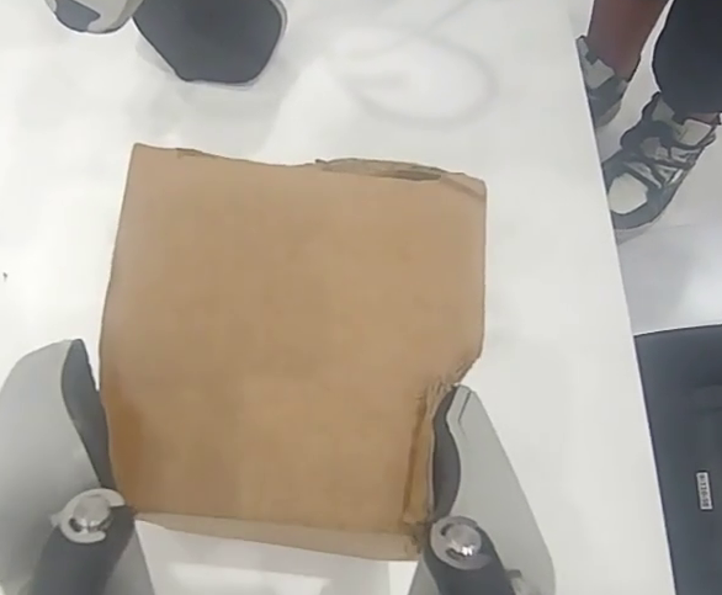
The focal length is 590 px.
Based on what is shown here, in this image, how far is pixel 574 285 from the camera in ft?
0.776

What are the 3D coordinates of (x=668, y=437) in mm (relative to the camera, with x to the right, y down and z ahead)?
(357, 163, 708)

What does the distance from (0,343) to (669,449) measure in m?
0.721

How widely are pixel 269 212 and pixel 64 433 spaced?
66 mm

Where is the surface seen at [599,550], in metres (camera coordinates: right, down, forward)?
(0.080, 0.083, 0.193)

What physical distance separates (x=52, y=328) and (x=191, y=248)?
0.103 m

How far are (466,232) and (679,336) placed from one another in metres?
0.613

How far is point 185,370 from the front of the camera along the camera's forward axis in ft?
0.376

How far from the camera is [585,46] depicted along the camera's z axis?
110.4 cm

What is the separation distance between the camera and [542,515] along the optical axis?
0.641ft

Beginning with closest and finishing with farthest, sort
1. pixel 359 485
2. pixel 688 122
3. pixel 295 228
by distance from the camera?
pixel 359 485
pixel 295 228
pixel 688 122

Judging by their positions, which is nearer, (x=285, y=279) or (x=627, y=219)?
(x=285, y=279)

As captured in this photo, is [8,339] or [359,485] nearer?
[359,485]

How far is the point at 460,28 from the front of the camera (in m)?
0.285

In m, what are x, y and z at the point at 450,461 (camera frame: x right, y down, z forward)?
(0.017, 0.030, 0.109)

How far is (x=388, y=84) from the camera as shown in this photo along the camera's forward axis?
26.5cm

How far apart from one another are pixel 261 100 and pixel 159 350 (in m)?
0.164

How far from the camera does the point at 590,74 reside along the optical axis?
1115mm

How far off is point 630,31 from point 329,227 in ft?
3.463

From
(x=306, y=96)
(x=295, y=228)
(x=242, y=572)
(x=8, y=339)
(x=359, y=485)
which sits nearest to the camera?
(x=359, y=485)

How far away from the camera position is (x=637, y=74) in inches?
49.53

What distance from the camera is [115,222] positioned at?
0.219 m

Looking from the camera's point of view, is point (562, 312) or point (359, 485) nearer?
point (359, 485)
